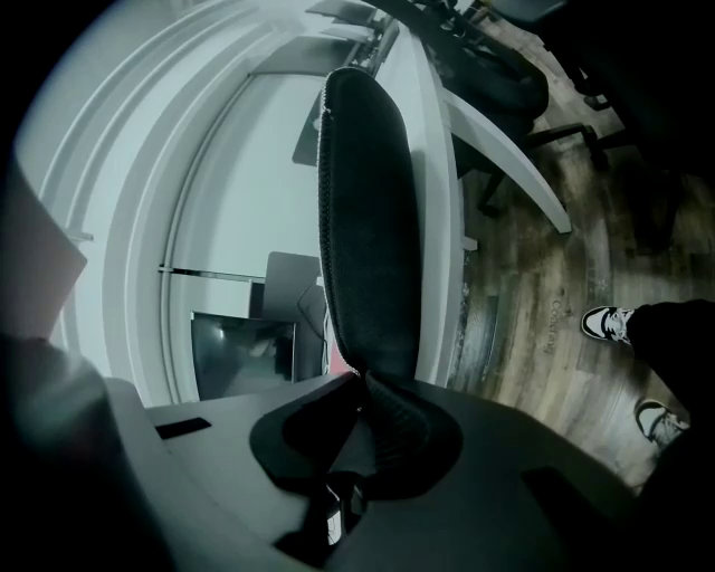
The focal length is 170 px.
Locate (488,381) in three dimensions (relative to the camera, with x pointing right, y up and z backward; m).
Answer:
(0.641, -0.459, -0.662)

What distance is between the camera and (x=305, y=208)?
35.83 inches

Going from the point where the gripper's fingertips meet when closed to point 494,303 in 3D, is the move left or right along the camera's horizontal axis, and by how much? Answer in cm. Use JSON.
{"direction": "right", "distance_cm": 67.8}

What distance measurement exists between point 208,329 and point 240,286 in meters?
0.47

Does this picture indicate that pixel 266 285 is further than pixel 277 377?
Yes

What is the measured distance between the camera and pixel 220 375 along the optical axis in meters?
0.43

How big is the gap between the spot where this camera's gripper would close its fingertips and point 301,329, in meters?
0.58

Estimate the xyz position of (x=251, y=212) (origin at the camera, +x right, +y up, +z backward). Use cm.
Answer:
(-62.5, 44.4, -83.9)

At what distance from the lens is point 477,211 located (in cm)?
83.8

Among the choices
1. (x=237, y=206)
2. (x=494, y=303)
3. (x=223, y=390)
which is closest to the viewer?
(x=223, y=390)

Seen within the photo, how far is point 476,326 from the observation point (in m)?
0.80

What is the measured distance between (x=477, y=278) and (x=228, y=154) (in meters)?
1.74

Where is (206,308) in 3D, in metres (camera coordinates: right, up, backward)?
(-0.894, -0.114, -0.786)

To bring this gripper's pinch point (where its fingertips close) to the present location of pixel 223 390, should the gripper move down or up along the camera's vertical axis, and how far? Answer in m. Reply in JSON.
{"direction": "down", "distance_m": 0.292}

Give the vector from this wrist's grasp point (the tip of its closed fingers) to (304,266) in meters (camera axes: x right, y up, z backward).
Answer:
(-0.208, 0.142, -0.531)

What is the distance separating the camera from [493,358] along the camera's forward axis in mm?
671

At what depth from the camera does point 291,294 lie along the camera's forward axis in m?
0.62

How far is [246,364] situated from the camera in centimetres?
46.3

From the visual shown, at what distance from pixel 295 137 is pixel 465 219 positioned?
4.086 feet

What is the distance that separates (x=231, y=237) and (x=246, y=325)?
25.96 inches

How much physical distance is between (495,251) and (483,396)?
743mm

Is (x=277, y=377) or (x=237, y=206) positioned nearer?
(x=277, y=377)

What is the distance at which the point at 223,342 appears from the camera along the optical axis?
0.44 metres

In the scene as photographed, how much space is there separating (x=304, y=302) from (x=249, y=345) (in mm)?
253

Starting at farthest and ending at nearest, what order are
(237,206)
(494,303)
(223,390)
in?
(237,206)
(494,303)
(223,390)

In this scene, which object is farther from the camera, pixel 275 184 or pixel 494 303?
pixel 275 184

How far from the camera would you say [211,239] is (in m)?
0.79
